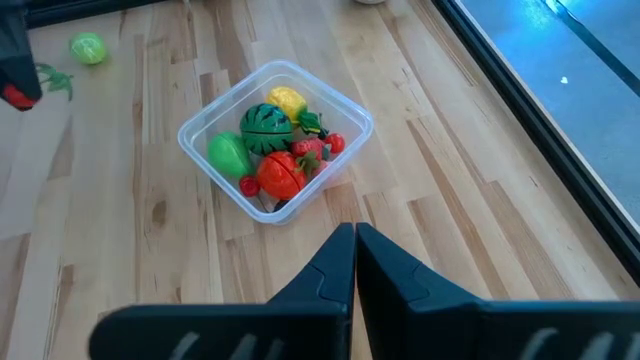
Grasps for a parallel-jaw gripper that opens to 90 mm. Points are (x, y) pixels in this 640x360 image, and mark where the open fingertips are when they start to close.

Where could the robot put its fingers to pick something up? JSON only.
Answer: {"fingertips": [[197, 180], [218, 163]]}

